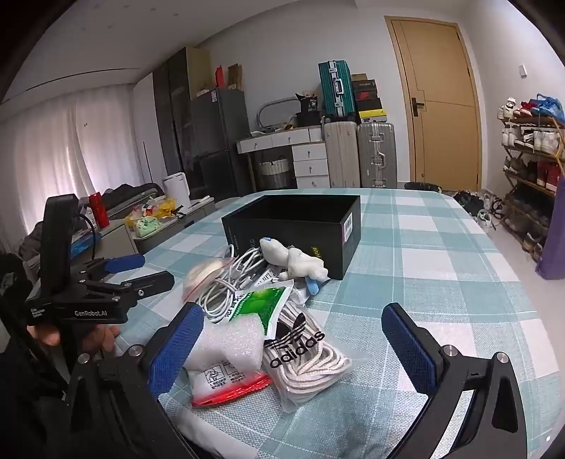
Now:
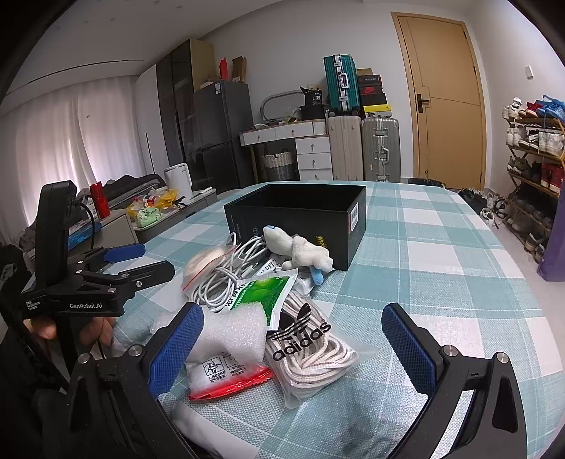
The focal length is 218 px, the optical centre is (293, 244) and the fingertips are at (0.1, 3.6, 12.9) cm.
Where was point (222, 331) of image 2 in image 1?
[222, 341]
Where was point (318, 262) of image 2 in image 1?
[313, 272]
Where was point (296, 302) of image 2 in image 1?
[291, 312]
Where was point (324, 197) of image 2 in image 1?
[318, 208]
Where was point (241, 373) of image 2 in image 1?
[240, 380]
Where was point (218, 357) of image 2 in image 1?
[218, 365]
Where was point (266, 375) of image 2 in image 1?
[264, 382]
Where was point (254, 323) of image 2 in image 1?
[252, 333]
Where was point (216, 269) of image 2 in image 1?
[215, 281]
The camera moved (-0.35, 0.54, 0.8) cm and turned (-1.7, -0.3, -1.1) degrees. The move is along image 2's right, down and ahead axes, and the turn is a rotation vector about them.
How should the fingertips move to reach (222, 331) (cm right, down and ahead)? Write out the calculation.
Match in image 1: (222, 341)
Lens distortion: too large to triangulate
Depth ≈ 12.5 cm
Right of the camera ≈ -4.5 cm
Down from the camera ≈ 5.5 cm
From the fingertips = (right, down, depth) - fingertips = (-4.5, 5.5, 12.5) - (0.1, 3.6, 12.9) = (-4.6, 1.9, -0.4) cm
If I closed now, would that point be between the fingertips? maybe
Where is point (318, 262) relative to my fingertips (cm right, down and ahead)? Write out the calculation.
Match in image 1: (313, 272)
Lens distortion: small
With the camera's turn undone = (313, 272) rotated by (1.7, 0.3, 1.1) degrees = (314, 266)
Shift in x = 314 - 318 = -4 px, too small to triangulate
Depth ≈ 21.0 cm
Right of the camera = (x - centre x) × depth / focal length = (318 - 293) × 21.0 / 218 = 2.4 cm
Down from the camera = (y - centre y) × depth / focal length = (262 - 244) × 21.0 / 218 = 1.7 cm
From the fingertips = (right, down, depth) - fingertips = (2.4, 1.7, 21.0) - (0.1, 3.6, 12.9) = (2.3, -1.9, 8.1) cm
If I closed now, would that point be between the fingertips? no
